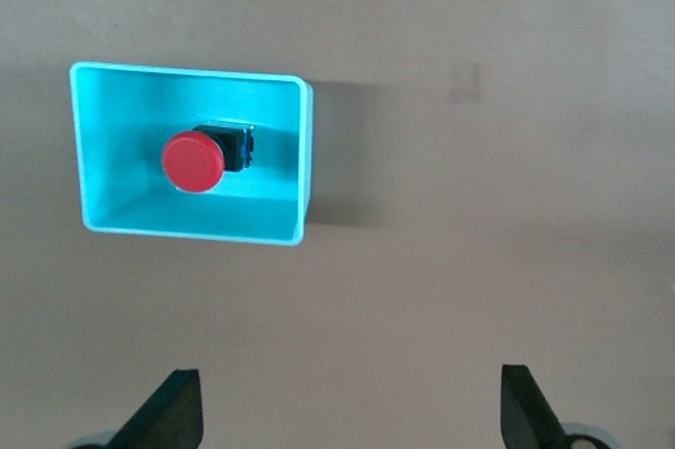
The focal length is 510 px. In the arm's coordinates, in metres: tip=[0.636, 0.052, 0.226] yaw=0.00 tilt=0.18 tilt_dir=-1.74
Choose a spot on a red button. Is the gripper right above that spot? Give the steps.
Red button: at (193, 160)
Going straight down, the gripper lands at: (381, 184)
Error right in the picture: about -0.114 m
Error up in the picture: about 0.037 m
Picture right, in the arm's axes = (cos(yaw), sin(yaw)) = (cos(0.00), sin(0.00)) = (1.000, 0.000)
Picture up, in the arm's axes = (-sin(yaw), cos(yaw)) = (0.000, 1.000)
Move = error right * picture right + error up * picture up = -0.114 * (1.000, 0.000) + 0.037 * (0.000, 1.000) = (-0.114, 0.037) m
New position = tip + move = (0.636, 0.052) + (-0.114, 0.037) = (0.522, 0.089) m
Length of the move = sqrt((-0.114)^2 + 0.037^2) = 0.120 m
Lined up (within 0.02 m)? 0.120 >= 0.02, so no
